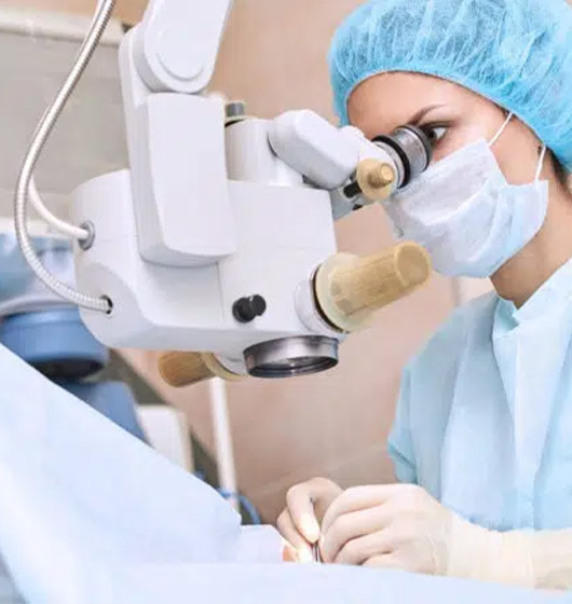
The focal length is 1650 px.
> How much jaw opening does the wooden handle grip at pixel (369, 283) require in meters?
0.04
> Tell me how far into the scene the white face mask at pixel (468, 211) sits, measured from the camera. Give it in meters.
1.55
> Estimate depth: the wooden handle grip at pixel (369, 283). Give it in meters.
1.25
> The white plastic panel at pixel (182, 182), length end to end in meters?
0.13
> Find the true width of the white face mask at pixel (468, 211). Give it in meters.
0.15
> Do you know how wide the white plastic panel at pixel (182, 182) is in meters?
0.07
